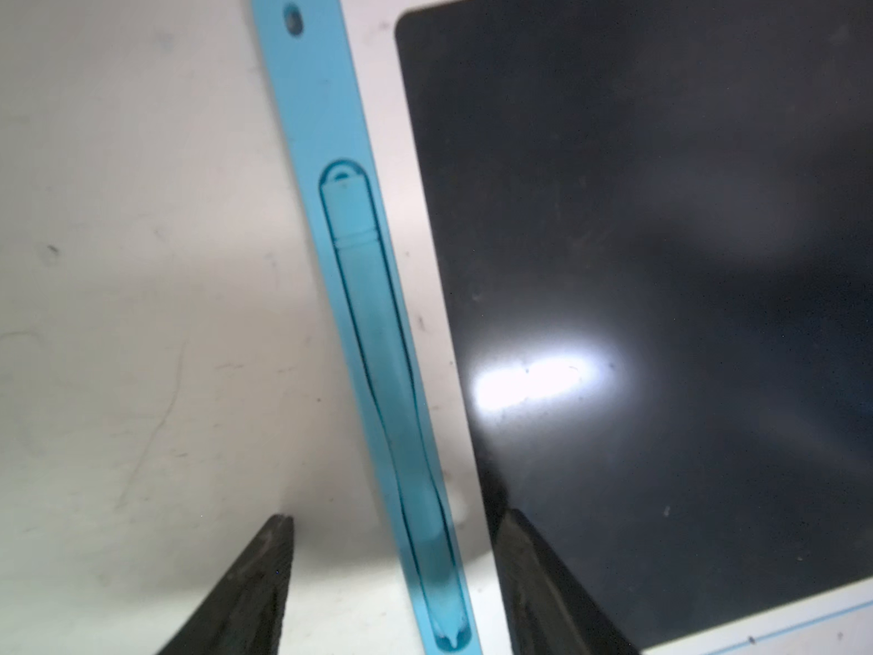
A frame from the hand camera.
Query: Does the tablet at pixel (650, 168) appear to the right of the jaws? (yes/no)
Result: Yes
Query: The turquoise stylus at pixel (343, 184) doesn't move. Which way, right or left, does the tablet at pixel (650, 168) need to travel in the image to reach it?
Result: Left
